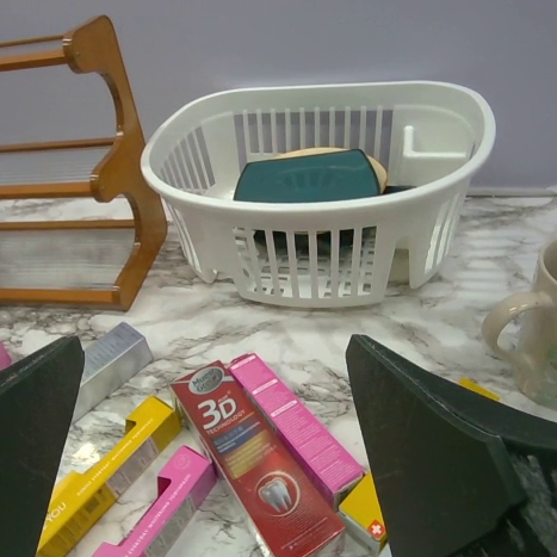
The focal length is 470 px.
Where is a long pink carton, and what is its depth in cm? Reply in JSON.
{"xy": [332, 470], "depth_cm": 36.8}
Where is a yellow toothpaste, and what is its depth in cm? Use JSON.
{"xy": [82, 496], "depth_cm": 38.3}
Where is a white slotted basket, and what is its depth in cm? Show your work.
Location: (335, 253)
Edge pixels: (166, 203), (465, 190)
Apparent span = √((465 − 166)² + (203 − 190)²) = 299 px
Actual span ≈ 30.4 cm
Depth = focal length × actual span / apparent span = 470 × 30.4 / 299 = 47.8 cm
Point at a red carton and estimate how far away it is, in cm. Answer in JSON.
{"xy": [301, 533], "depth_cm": 32.9}
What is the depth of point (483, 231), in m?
0.62
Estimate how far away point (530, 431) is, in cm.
7.2
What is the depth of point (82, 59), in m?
0.49
